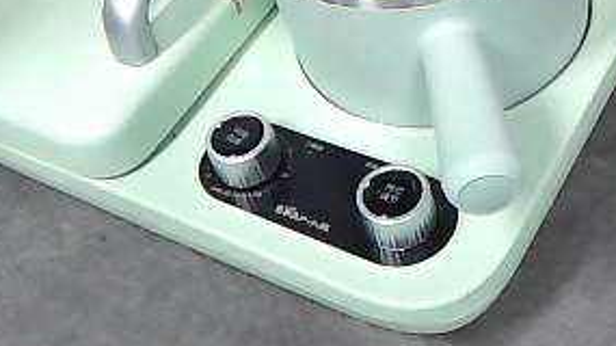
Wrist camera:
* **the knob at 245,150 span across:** 3.3 centimetres
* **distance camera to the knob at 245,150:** 45.8 centimetres
